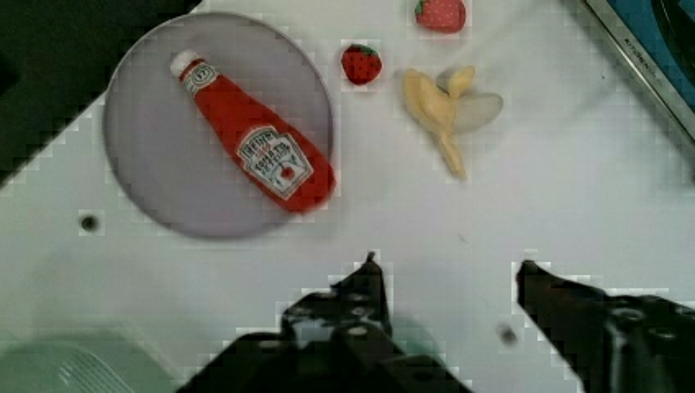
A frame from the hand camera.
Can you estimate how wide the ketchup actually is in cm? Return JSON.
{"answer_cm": 5.6}
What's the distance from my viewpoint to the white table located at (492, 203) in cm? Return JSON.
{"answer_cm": 55.8}
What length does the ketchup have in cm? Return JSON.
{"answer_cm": 20.4}
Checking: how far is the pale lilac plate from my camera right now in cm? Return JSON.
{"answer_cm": 52.3}
